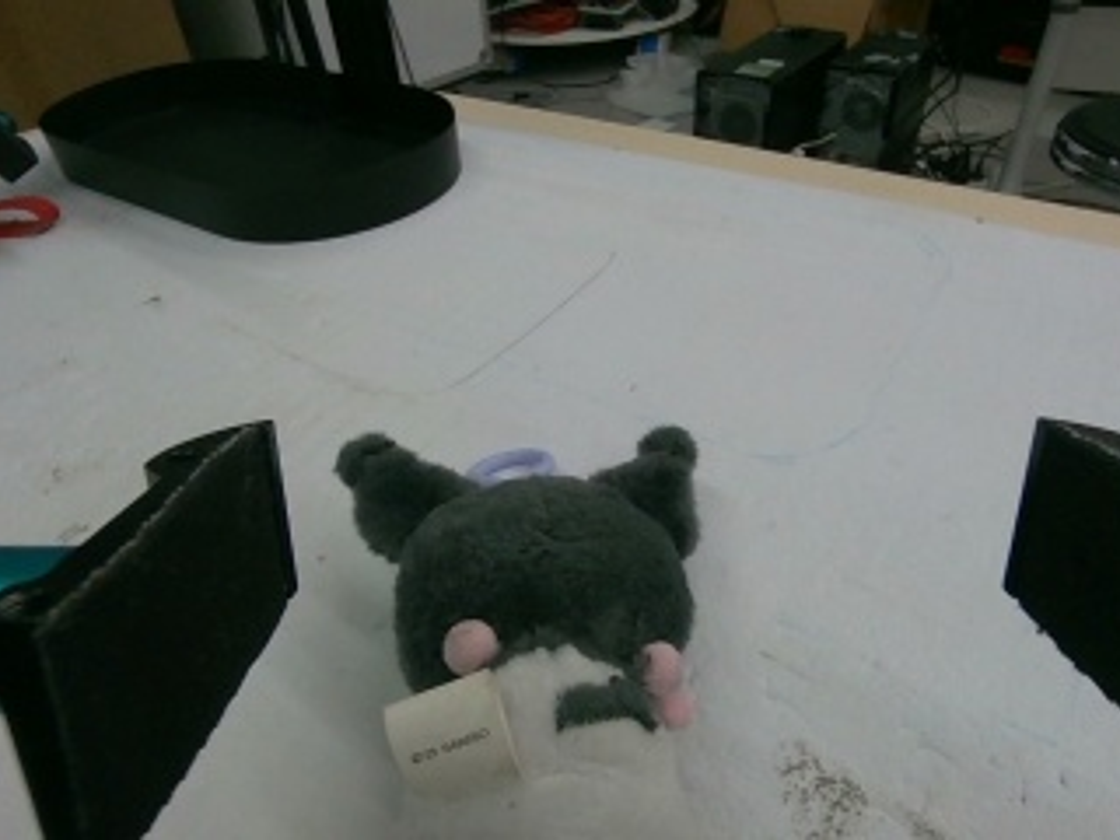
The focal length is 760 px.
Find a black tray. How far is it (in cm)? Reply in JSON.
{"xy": [274, 152], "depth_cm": 47.0}
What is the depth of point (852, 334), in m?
0.284
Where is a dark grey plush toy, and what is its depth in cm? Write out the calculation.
Position in the image: (537, 558)
Opposite edges: (396, 582), (683, 575)
Size in the image = √((683 − 396)² + (582 − 575)²) = 287 px
Real size ≈ 6.1 cm
Distance = focal length × real size ÷ size in the image = 760 × 6.1 ÷ 287 = 16.2 cm
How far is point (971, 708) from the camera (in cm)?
17.0
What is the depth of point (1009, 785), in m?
0.157
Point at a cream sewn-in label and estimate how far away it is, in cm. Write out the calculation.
Position in the image: (446, 726)
Opposite edges: (398, 758), (505, 722)
Size in the image = √((505 − 398)² + (758 − 722)²) = 113 px
Real size ≈ 1.7 cm
Distance = focal length × real size ÷ size in the image = 760 × 1.7 ÷ 113 = 11.4 cm
